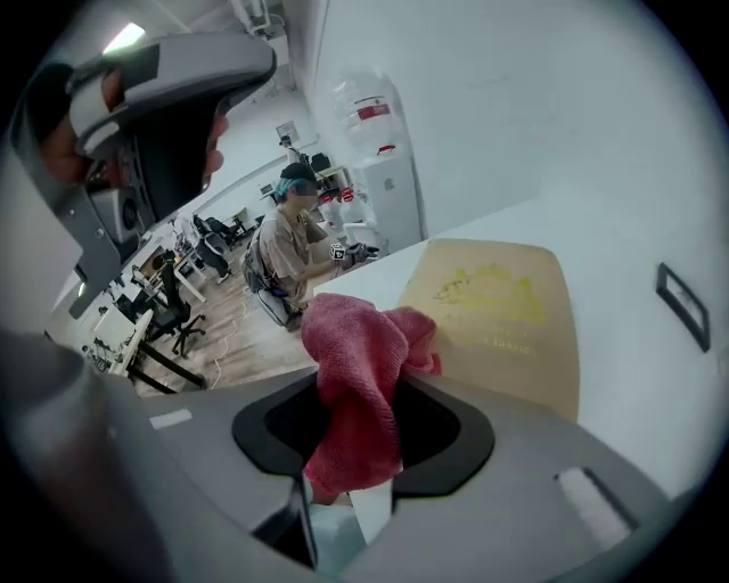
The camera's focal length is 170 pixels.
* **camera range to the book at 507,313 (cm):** 11.7
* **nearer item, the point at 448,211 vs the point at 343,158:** point at 448,211
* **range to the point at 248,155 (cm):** 302.2
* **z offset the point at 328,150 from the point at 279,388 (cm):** 289.4
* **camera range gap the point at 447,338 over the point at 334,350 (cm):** 4.7
